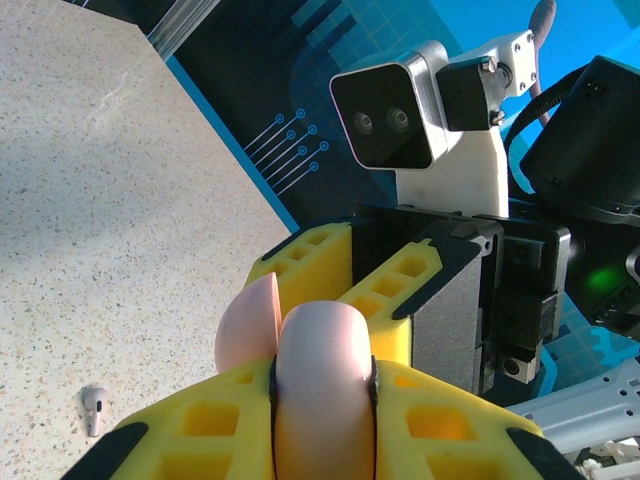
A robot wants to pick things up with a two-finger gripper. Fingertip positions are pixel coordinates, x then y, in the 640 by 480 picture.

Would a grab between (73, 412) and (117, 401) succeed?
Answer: Yes

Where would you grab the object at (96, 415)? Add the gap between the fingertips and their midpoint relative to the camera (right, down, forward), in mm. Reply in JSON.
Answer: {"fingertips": [[66, 415], [124, 400]], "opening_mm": 43, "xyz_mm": [-165, 124, 285]}

